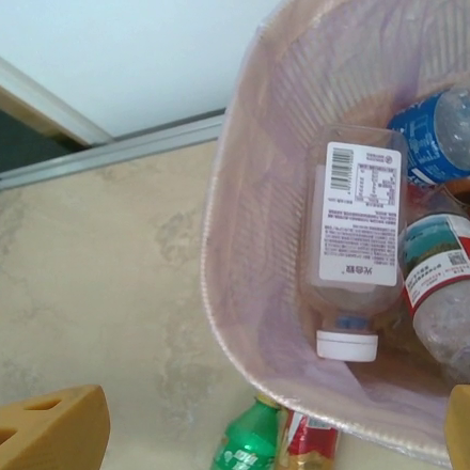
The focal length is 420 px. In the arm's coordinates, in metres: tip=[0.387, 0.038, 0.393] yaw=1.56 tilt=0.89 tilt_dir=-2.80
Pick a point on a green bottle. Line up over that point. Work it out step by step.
Green bottle: pixel (246, 453)
Spot straight below the gripper: (358, 406)
Error right in the picture ~ -0.172 m
Error up in the picture ~ -0.045 m
Picture right, in the arm's axes = (cos(yaw), sin(yaw)) = (cos(1.56), sin(1.56)) = (0.011, 1.000)
Picture up, in the arm's axes = (-sin(yaw), cos(yaw)) = (-1.000, 0.011)
Move = error right * picture right + error up * picture up = -0.172 * (0.011, 1.000) + (-0.045) * (-1.000, 0.011) = (0.043, -0.172) m
New position = tip + move = (0.387, 0.038) + (0.043, -0.172) = (0.430, -0.134) m
Length of the move = sqrt(0.043**2 + (-0.172)**2) = 0.177 m
Lined up before moving (within 0.02 m)? 0.177 >= 0.02, so no
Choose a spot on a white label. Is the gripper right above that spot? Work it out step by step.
White label: pixel (362, 189)
Spot straight below the gripper: (358, 406)
Error right in the picture ~ -0.005 m
Error up in the picture ~ 0.137 m
Picture right, in the arm's axes = (cos(yaw), sin(yaw)) = (cos(1.56), sin(1.56)) = (0.011, 1.000)
Picture up, in the arm's axes = (-sin(yaw), cos(yaw)) = (-1.000, 0.011)
Move = error right * picture right + error up * picture up = -0.005 * (0.011, 1.000) + 0.137 * (-1.000, 0.011) = (-0.137, -0.003) m
New position = tip + move = (0.387, 0.038) + (-0.137, -0.003) = (0.250, 0.035) m
Length of the move = sqrt((-0.137)**2 + (-0.003)**2) = 0.137 m
Lined up (within 0.02 m)? 0.137 >= 0.02, so no
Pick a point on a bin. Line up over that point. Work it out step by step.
Bin: pixel (333, 61)
Spot straight below the gripper: (358, 406)
Error right in the picture ~ -0.011 m
Error up in the picture ~ 0.213 m
Picture right, in the arm's axes = (cos(yaw), sin(yaw)) = (cos(1.56), sin(1.56)) = (0.011, 1.000)
Picture up, in the arm's axes = (-sin(yaw), cos(yaw)) = (-1.000, 0.011)
Move = error right * picture right + error up * picture up = -0.011 * (0.011, 1.000) + 0.213 * (-1.000, 0.011) = (-0.213, -0.009) m
New position = tip + move = (0.387, 0.038) + (-0.213, -0.009) = (0.174, 0.029) m
Length of the move = sqrt((-0.213)**2 + (-0.009)**2) = 0.213 m
Lined up before moving (within 0.02 m)? 0.213 >= 0.02, so no
